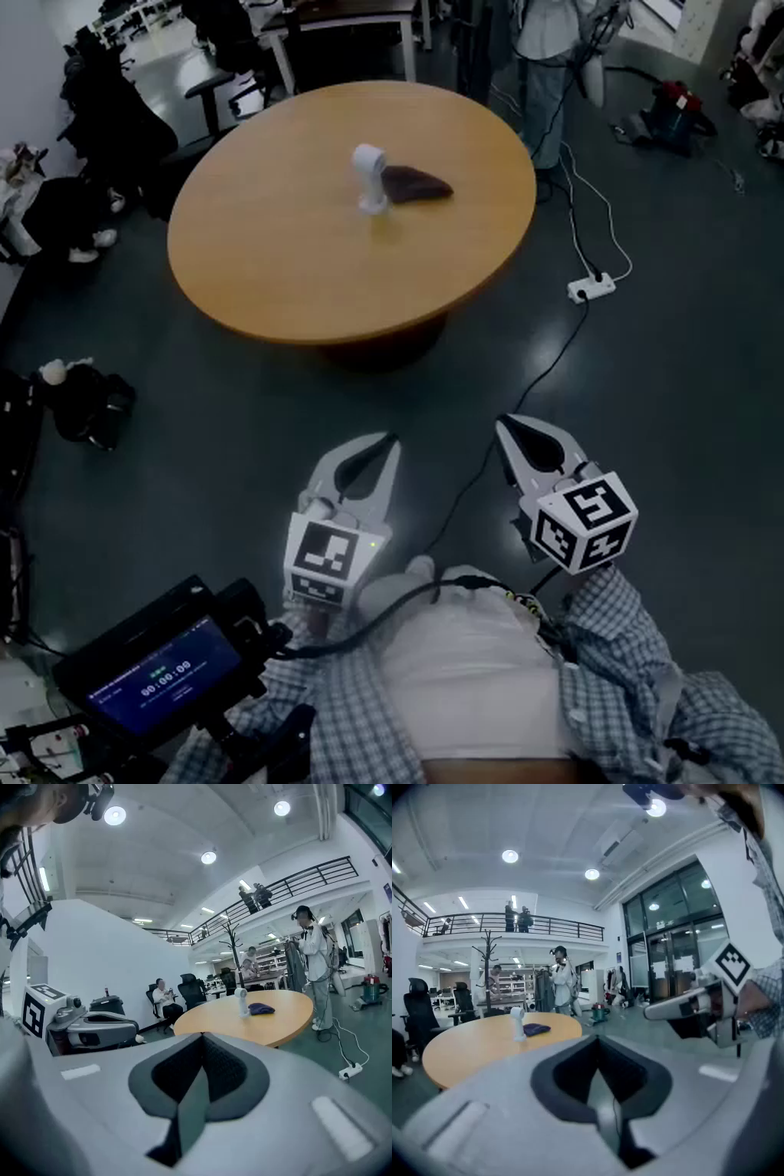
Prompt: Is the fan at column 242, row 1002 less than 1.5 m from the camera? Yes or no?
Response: yes

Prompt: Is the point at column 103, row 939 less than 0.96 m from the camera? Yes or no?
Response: no

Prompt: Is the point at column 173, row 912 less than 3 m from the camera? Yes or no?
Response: no

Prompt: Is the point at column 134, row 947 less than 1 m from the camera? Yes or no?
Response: no

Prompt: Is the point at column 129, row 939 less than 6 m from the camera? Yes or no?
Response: yes

